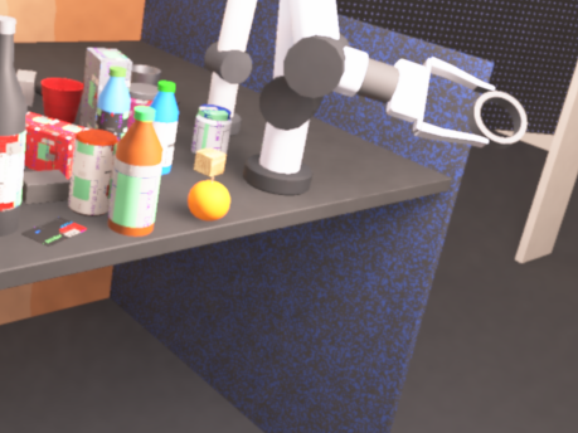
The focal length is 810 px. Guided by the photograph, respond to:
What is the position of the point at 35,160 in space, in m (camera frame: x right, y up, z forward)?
(-0.429, 0.095, 1.342)

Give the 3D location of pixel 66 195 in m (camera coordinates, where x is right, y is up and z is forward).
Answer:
(-0.352, 0.032, 1.256)

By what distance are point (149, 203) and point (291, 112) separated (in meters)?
0.344

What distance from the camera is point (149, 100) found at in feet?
5.147

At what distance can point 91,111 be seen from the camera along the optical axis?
149.1 centimetres

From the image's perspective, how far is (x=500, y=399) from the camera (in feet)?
8.825

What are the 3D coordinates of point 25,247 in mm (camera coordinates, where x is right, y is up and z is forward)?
(-364, -43, 1097)

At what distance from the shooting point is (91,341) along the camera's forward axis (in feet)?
8.240

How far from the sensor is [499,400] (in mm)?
2682

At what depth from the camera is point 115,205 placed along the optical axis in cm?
118.1

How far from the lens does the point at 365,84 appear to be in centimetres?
131.8

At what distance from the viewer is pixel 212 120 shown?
5.001 feet

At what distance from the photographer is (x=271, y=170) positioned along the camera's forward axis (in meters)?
1.464
